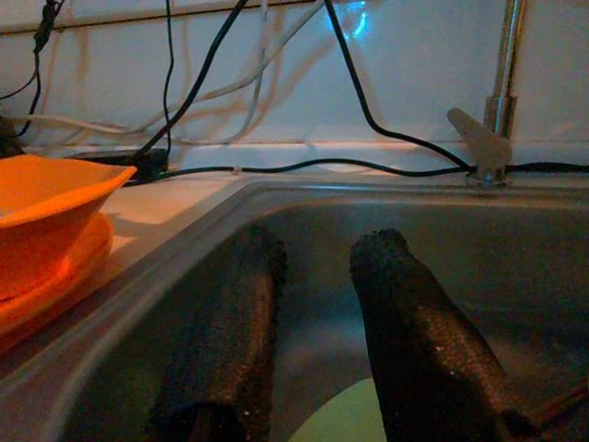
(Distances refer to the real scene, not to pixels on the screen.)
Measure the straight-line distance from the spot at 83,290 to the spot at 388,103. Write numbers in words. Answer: Thirty-seven centimetres.
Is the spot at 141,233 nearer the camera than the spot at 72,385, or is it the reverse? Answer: The spot at 72,385.
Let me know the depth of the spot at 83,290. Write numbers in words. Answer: Twenty-one centimetres.
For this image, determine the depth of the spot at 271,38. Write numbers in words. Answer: Forty-three centimetres.
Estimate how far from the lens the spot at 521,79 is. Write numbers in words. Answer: Forty centimetres.
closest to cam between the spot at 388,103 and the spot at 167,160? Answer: The spot at 388,103.
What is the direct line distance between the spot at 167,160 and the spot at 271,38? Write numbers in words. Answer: Twenty-one centimetres.
